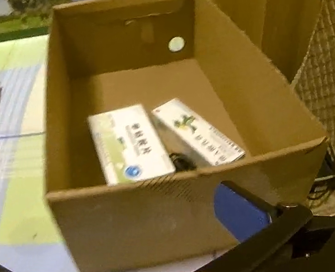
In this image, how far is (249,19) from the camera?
2.975 feet

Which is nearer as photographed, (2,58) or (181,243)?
(181,243)

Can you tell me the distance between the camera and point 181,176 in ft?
0.74

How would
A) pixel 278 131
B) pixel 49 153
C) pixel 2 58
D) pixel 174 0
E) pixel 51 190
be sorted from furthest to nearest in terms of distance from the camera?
1. pixel 2 58
2. pixel 174 0
3. pixel 278 131
4. pixel 49 153
5. pixel 51 190

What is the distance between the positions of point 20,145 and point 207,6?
1.033 ft

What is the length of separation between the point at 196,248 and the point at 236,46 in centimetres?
22.5

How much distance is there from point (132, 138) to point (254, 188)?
7.20 inches

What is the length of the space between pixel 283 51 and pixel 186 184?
2.966 feet

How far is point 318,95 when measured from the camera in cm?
88.4

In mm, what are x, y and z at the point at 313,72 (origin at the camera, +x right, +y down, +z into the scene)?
(418, -165, 893)

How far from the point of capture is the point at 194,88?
1.666 ft

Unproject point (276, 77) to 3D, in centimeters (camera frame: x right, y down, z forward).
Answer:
(10.4, -5.2, 30.8)

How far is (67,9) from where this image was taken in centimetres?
44.3

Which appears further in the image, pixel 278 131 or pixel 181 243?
pixel 278 131

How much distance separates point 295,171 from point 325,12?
0.72 metres

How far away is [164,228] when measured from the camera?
26.3cm

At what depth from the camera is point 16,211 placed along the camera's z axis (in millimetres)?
354

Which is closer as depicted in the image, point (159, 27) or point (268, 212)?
point (268, 212)

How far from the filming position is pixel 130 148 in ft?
1.27

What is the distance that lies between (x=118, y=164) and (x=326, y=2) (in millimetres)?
728

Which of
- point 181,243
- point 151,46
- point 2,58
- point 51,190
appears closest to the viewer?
point 51,190

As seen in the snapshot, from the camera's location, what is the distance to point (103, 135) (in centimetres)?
40.4

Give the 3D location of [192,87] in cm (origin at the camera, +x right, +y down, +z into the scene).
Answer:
(3.8, -7.1, 50.8)
